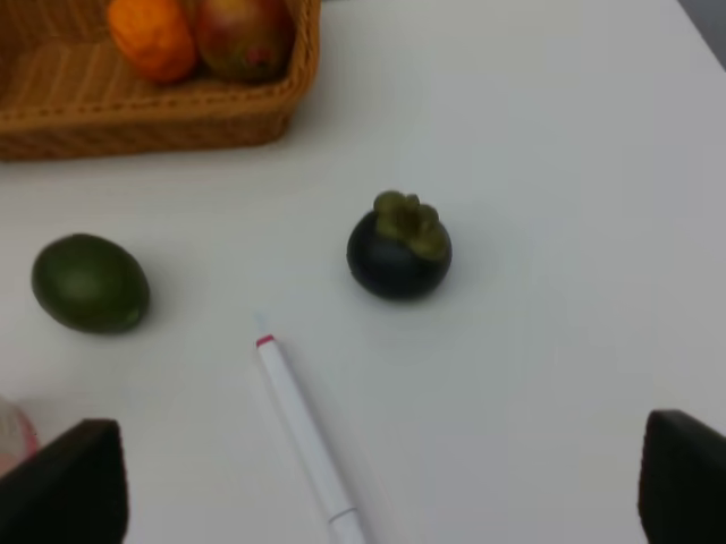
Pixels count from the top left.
Q1. To pick up the mangosteen, how wide is it across?
(a) 1.8 cm
(b) 3.2 cm
(c) 5.8 cm
(d) 1.0 cm
A1. c

Q2. Roughly how far is the tan basket near column 117, row 112 from the mangosteen near column 399, row 244 in the actual scene?
(a) 20.8 cm
(b) 34.7 cm
(c) 57.9 cm
(d) 96.7 cm
A2. a

Q3. Estimate how far from the lens the mangosteen is.
(a) 24.5 cm
(b) 37.9 cm
(c) 15.9 cm
A3. b

